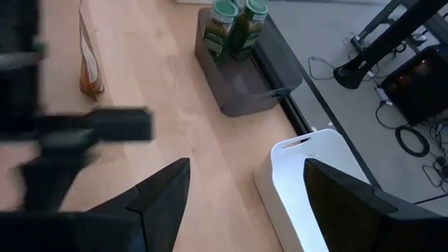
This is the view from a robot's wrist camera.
Operator: Robot, how far forward along the approach axis is the dark grey bin at (250, 83) from your fingertips?
Robot: 36.6cm
Operator: Right or left: which way to slide the gripper toward the dark grey bin at (250, 83)?
Robot: Right
